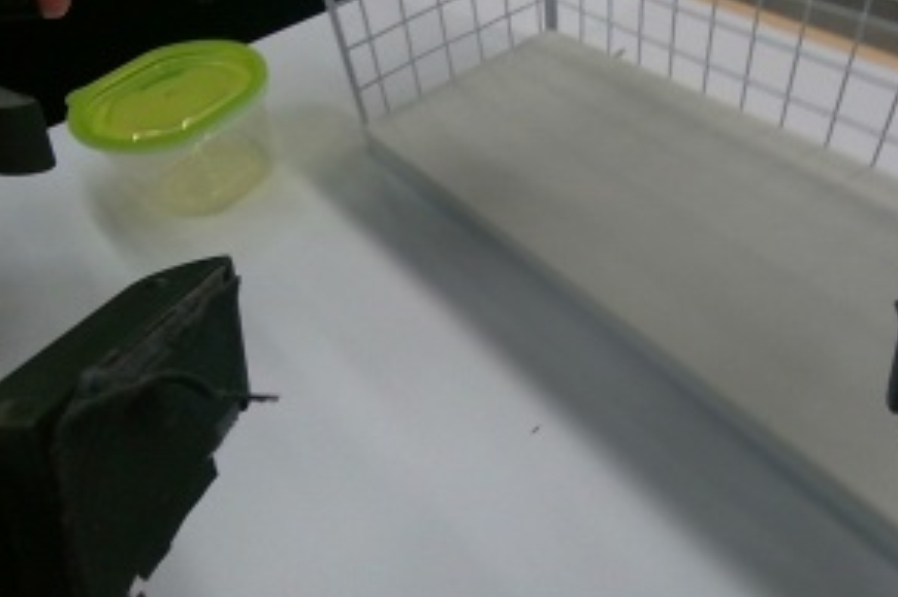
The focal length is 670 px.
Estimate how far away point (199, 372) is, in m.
0.08
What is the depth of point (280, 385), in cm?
29.3
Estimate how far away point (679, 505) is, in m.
0.24
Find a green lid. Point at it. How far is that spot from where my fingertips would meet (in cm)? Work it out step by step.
Where the fingertips would meet: at (559, 292), depth ≈ 11.2 cm
Green lid: at (190, 81), depth ≈ 37.4 cm
Forward = object depth − fingertip depth = 37.4 − 11.2 = 26.2 cm
Right of the fingertips ≈ -18.5 cm
Down from the fingertips ≈ -9.8 cm
Straight-line distance = √(forward² + right² + down²) = √(26.2² + (-18.5)² + (-9.8)²) = 33.5 cm
